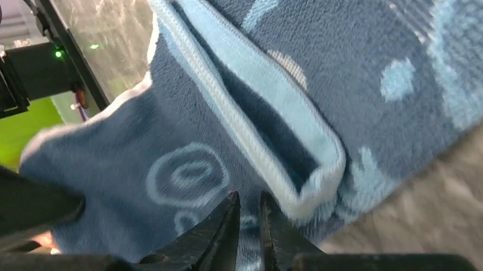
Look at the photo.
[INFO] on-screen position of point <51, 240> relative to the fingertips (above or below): below
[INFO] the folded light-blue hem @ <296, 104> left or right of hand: right
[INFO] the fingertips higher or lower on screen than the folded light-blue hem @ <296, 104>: lower
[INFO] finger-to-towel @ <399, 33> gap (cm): 10
